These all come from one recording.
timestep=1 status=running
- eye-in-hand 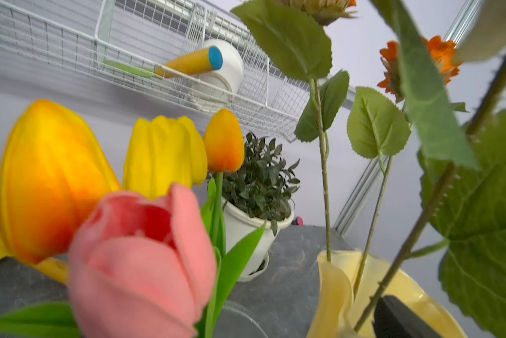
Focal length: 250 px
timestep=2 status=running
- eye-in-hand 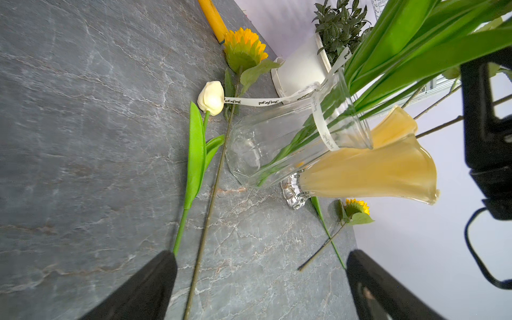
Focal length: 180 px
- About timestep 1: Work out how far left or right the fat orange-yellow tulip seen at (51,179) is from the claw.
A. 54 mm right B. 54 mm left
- B. 54 mm left
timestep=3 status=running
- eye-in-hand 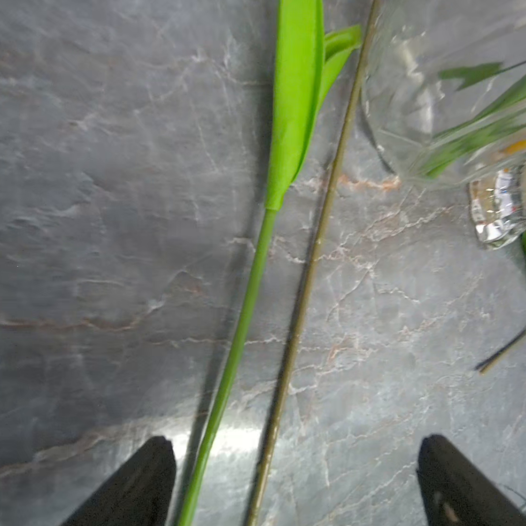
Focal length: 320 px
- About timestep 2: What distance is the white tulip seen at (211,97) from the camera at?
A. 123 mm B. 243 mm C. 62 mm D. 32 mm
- B. 243 mm
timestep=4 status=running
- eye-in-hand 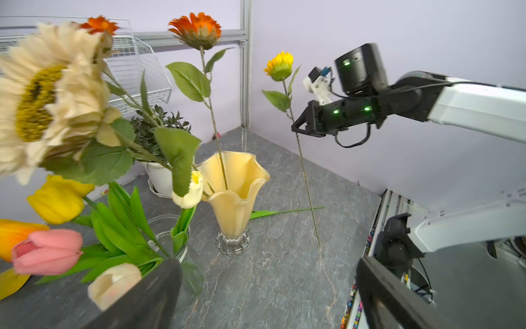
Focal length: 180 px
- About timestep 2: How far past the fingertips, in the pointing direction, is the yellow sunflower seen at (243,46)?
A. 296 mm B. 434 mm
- A. 296 mm
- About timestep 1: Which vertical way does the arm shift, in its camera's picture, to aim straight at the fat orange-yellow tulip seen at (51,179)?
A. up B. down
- A. up
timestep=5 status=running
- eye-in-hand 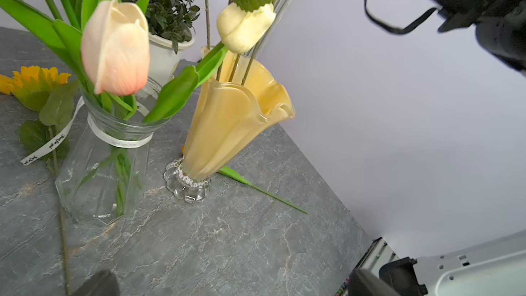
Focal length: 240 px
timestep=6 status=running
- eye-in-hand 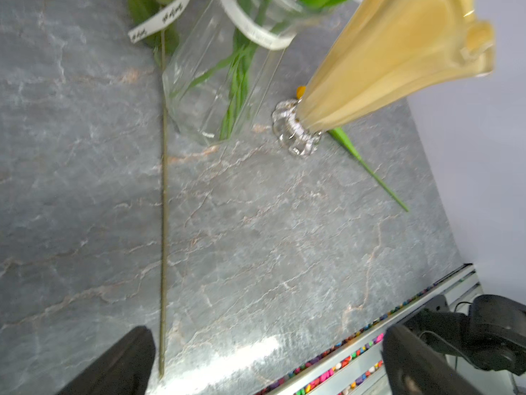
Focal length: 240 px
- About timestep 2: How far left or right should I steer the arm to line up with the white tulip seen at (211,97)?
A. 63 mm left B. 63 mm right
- A. 63 mm left
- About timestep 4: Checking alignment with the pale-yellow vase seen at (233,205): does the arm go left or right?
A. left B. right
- A. left
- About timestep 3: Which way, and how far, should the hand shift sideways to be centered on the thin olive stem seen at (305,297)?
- 7 mm right.
